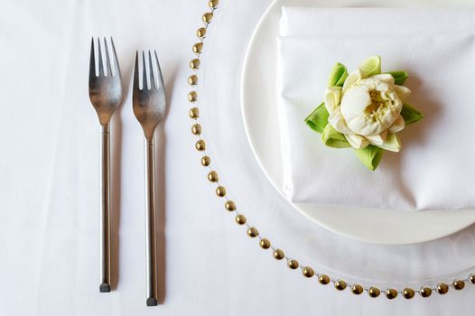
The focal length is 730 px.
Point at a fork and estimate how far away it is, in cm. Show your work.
Position in the image: (148, 123)
Opposite edges: (148, 51), (152, 305)
Size in the image = √((152 - 148)² + (305 - 51)²) = 254 px
Real size ≈ 21.2 cm
Distance = focal length × real size / size in the image = 730 × 21.2 / 254 = 60.9 cm
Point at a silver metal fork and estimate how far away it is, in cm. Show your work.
Position in the image: (104, 110)
Opposite edges: (104, 38), (106, 291)
Size in the image = √((106 - 104)² + (291 - 38)²) = 253 px
Real size ≈ 21.2 cm
Distance = focal length × real size / size in the image = 730 × 21.2 / 253 = 61.2 cm
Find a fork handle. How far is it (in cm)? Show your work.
Position in the image: (105, 208)
Opposite edges: (105, 125), (105, 291)
Size in the image = 291 - 125 = 166 px
Real size ≈ 13.7 cm
Distance = focal length × real size / size in the image = 730 × 13.7 / 166 = 60.2 cm
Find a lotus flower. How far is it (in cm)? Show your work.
Position in the image: (364, 110)
Opposite edges: (325, 144), (406, 74)
Size in the image = √((406 - 325)² + (144 - 74)²) = 107 px
Real size ≈ 7.5 cm
Distance = focal length × real size / size in the image = 730 × 7.5 / 107 = 51.2 cm
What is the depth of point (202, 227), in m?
0.604
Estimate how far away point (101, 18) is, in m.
0.630
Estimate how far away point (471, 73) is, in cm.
53.4
